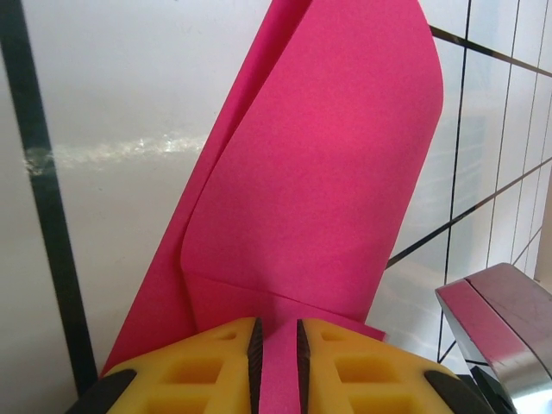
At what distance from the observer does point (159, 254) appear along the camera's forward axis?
7.4cm

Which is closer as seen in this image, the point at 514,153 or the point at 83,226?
the point at 83,226

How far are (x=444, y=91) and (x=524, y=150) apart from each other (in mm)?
226

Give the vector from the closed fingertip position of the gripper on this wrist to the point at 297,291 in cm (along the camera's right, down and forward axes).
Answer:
(0.6, -0.9, 1.1)

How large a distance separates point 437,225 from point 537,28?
0.233 meters

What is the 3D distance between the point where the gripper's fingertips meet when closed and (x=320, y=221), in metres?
0.036

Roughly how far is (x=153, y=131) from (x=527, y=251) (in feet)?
1.660

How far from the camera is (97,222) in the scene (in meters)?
0.064

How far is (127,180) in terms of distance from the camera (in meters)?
0.067

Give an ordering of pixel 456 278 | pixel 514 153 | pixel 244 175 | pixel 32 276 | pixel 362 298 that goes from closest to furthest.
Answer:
pixel 32 276
pixel 244 175
pixel 362 298
pixel 456 278
pixel 514 153

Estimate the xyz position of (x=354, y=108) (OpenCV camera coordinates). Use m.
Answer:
(0.026, -0.033, 0.111)

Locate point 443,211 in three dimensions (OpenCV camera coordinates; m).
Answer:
(0.097, 0.002, 0.194)

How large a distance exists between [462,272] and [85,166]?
0.249 metres

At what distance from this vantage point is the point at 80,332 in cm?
6.5

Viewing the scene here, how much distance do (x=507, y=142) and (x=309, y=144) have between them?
25.6cm

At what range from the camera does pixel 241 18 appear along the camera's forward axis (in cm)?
8.0

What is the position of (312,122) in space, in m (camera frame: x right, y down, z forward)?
(0.011, -0.025, 0.098)

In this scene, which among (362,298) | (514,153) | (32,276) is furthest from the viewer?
(514,153)

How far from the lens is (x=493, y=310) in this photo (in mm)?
87

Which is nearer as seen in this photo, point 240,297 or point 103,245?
point 103,245

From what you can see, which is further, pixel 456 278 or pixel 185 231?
pixel 456 278

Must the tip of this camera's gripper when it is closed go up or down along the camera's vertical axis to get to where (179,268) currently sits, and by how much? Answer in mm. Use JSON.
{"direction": "up", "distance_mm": 21}

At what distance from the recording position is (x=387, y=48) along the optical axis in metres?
0.120

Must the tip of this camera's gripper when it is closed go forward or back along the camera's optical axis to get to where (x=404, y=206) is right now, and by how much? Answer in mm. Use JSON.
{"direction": "forward", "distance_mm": 55}

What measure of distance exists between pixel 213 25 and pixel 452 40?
143mm

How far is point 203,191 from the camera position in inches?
3.08

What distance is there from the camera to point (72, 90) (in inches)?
2.28
